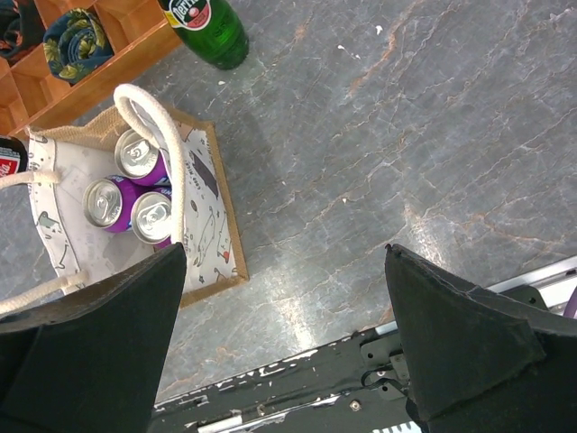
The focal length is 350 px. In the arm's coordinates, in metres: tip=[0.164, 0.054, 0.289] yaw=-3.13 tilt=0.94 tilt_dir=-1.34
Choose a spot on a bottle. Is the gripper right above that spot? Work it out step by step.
Bottle: pixel (207, 24)
Spot straight below the gripper: (353, 236)
Gap right in the picture ≈ -0.139 m
Gap up in the picture ≈ 0.224 m
Picture right, in the arm's axes = (cos(yaw), sin(yaw)) = (cos(-3.13), sin(-3.13)) = (-1.000, -0.012)
Picture up, in the arm's axes = (-sin(yaw), cos(yaw)) = (0.012, -1.000)
Move = gap right × picture right + gap up × picture up = -0.139 × (-1.000, -0.012) + 0.224 × (0.012, -1.000) = (0.142, -0.222) m
New position = tip + move = (0.164, 0.054) + (0.142, -0.222) = (0.306, -0.168) m
Distance to move = √(0.142² + (-0.222)²) = 0.264 m
Lined up (within 0.02 m)? 0.264 ≥ 0.02, so no
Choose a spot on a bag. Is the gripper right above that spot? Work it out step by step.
Bag: pixel (68, 157)
Spot straight below the gripper: (353, 236)
Gap right in the picture ≈ -0.301 m
Gap up in the picture ≈ 0.089 m
Picture right, in the arm's axes = (cos(yaw), sin(yaw)) = (cos(-3.13), sin(-3.13)) = (-1.000, -0.012)
Picture up, in the arm's axes = (-sin(yaw), cos(yaw)) = (0.012, -1.000)
Move = gap right × picture right + gap up × picture up = -0.301 × (-1.000, -0.012) + 0.089 × (0.012, -1.000) = (0.302, -0.085) m
New position = tip + move = (0.164, 0.054) + (0.302, -0.085) = (0.466, -0.031) m
Distance to move = √(0.302² + (-0.085)²) = 0.314 m
Lined up (within 0.02 m)? 0.314 ≥ 0.02, so no
